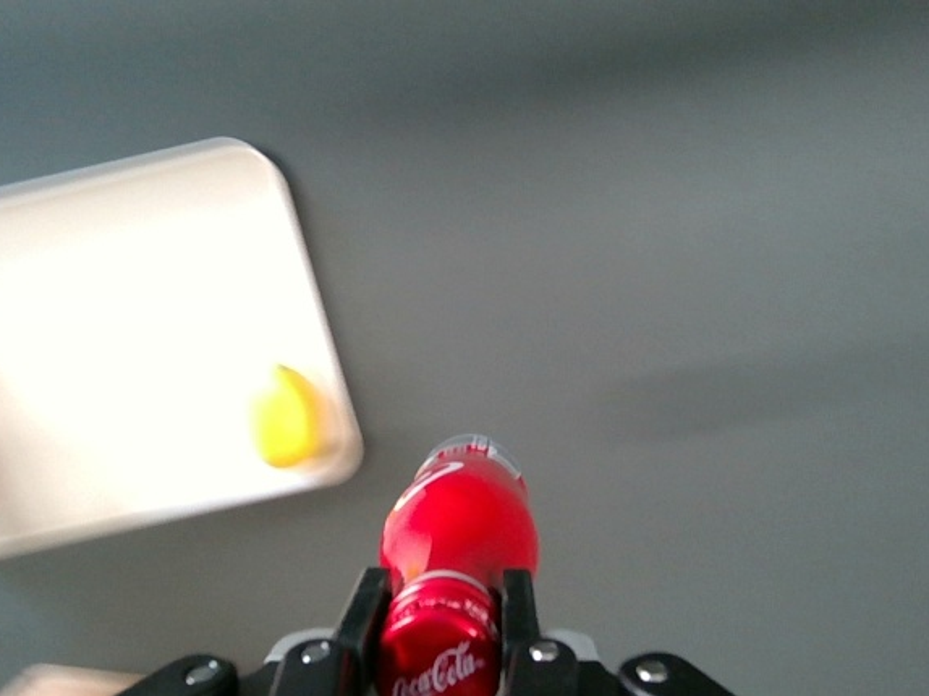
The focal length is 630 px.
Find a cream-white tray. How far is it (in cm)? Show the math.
Pixel: (97, 225)
Endpoints: (83, 170), (162, 522)
Span in the image = √((162 − 83)² + (522 − 170)²) = 361 px
Actual span ≈ 27.4 cm
Distance from the camera = focal length × actual span ÷ span in the image = 630 × 27.4 ÷ 361 = 47.8 cm
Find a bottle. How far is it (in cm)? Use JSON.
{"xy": [457, 526], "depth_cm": 15.8}
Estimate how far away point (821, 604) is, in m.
0.546
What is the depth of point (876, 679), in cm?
56.7
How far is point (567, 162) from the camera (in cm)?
45.0
